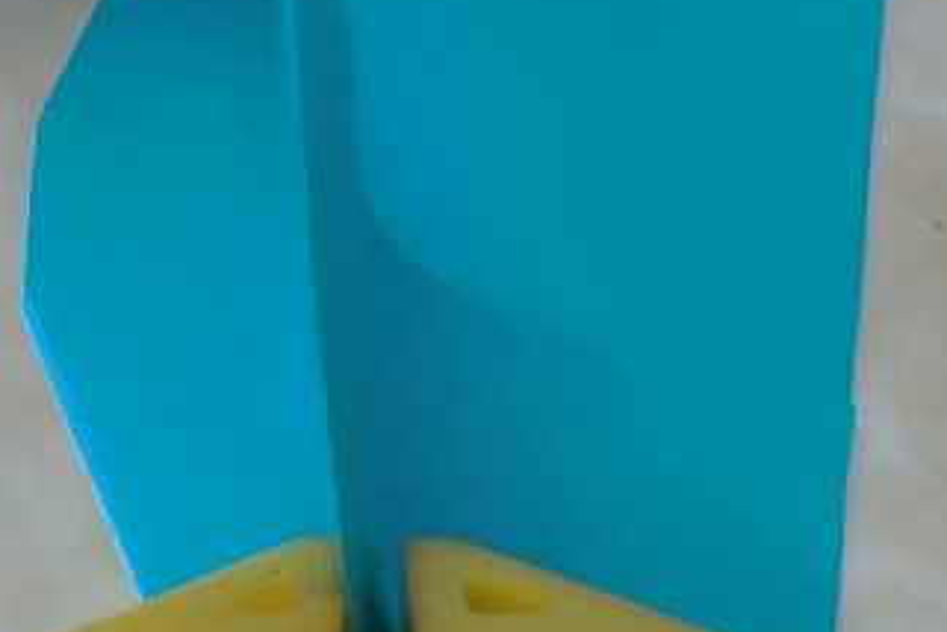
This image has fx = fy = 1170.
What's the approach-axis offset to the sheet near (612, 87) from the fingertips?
Approx. 5.3cm.
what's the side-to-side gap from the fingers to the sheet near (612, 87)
I'd say 2.6cm right.
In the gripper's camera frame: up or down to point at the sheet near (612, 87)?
Nudge it up.
